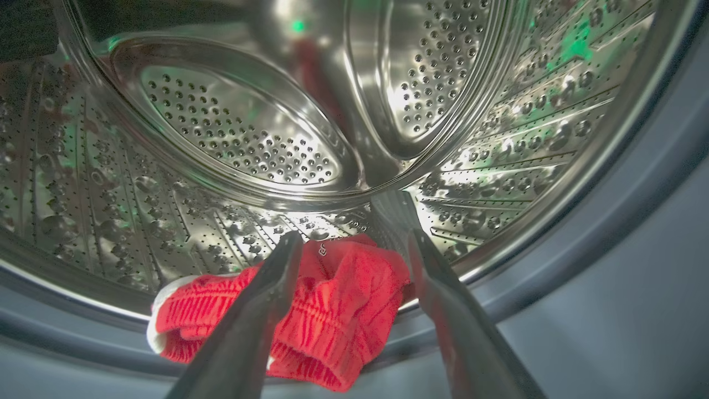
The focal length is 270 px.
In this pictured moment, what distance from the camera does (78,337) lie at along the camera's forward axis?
147 mm

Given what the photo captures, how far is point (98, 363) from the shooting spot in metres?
0.146

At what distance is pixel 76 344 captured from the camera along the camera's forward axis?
0.475 feet
